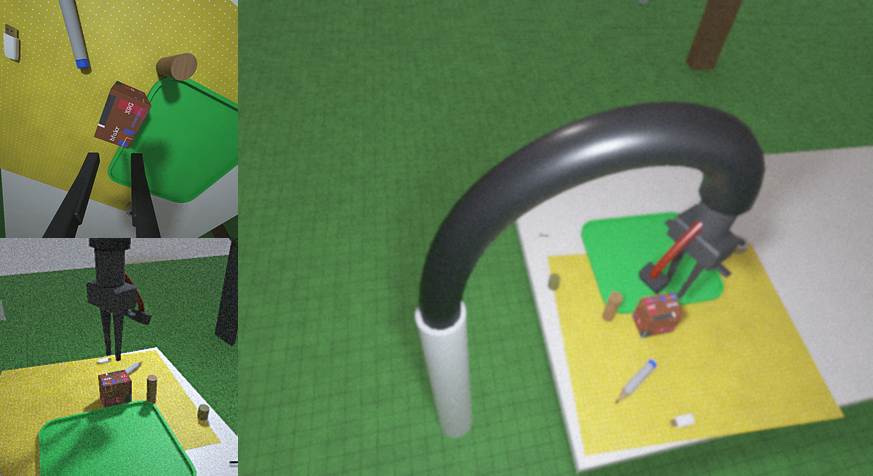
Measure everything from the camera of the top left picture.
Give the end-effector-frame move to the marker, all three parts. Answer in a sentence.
In the end effector's own frame, reaching the marker takes a move of 0.061 m left, 0.104 m up and 0.112 m forward.
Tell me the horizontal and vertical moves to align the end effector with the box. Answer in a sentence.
You point straight at the box after moving 0.004 m right and 0.012 m up.
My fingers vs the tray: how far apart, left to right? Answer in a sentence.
Seen from the wrist camera, the tray is offset from the fingertips by 0.135 m right.
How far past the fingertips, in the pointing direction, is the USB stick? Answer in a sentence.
The forward distance from the fingertips along the gripper's pointing direction to the USB stick is 0.121 m.
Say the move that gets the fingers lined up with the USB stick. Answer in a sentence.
For the TCP to aim directly at the USB stick, the required in-plane correction is 0.159 m left and 0.095 m up.
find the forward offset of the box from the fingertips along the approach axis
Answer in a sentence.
The along-axis distance from the fingertips to the box works out to 0.057 m.
